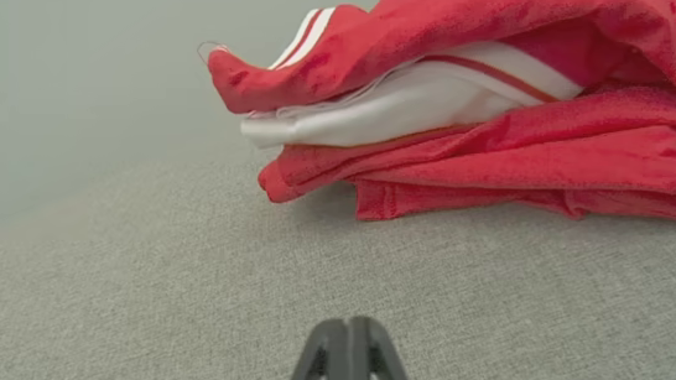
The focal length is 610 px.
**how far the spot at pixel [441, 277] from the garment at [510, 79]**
about 3.1 in

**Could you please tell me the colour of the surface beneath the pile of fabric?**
Grey.

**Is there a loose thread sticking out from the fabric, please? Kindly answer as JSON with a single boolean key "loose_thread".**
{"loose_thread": true}

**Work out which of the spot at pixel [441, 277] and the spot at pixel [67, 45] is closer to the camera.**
the spot at pixel [441, 277]

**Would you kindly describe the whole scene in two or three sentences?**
A pile of folded red fabric with some white parts and stripes rests on a grey, textured surface towards the upper right. Behind it is a plain, pale grey-green background. The dark tips of a gripper are visible at the bottom centre of the photo.

